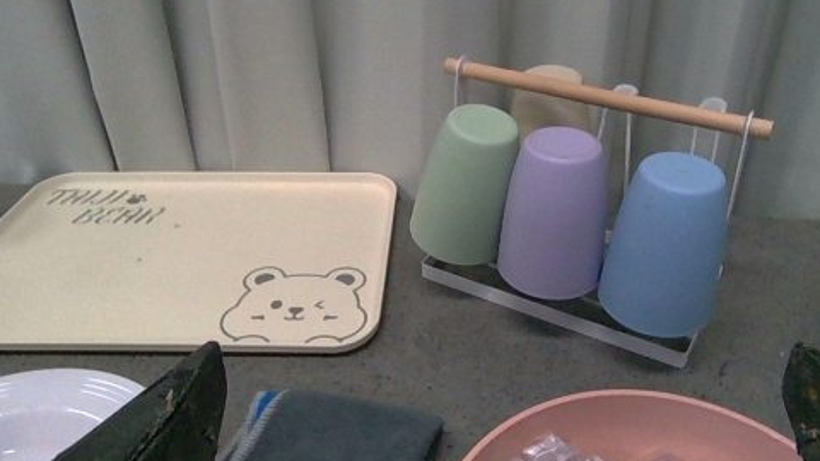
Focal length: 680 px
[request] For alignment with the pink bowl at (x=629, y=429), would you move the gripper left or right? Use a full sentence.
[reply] Relative to the gripper, the pink bowl is on the right.
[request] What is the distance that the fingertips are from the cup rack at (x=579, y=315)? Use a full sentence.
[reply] The gap from the gripper tips to the cup rack is around 444 mm.
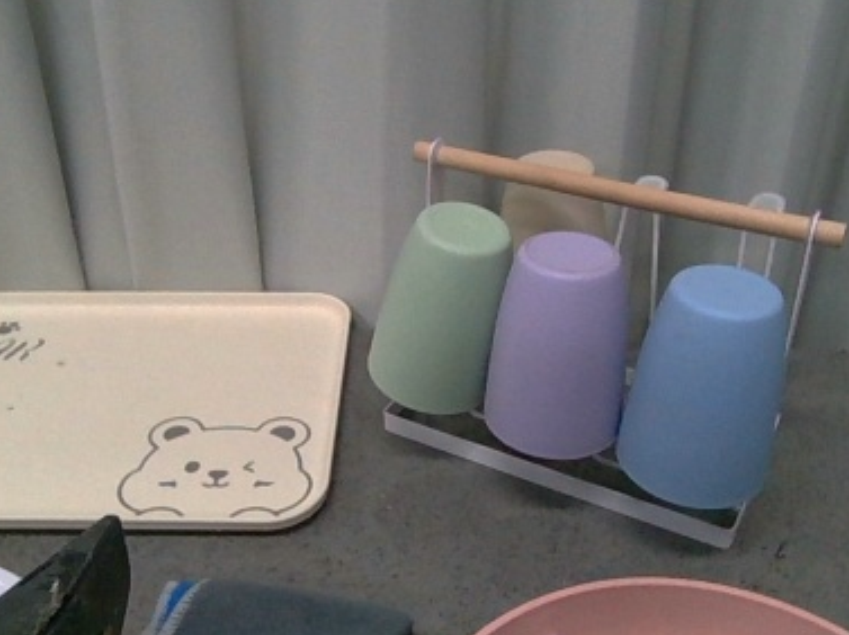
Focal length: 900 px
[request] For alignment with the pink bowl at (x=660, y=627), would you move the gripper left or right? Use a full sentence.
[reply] Relative to the gripper, the pink bowl is on the right.
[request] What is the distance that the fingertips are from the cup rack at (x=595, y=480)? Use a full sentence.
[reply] The gap from the gripper tips to the cup rack is around 443 mm.
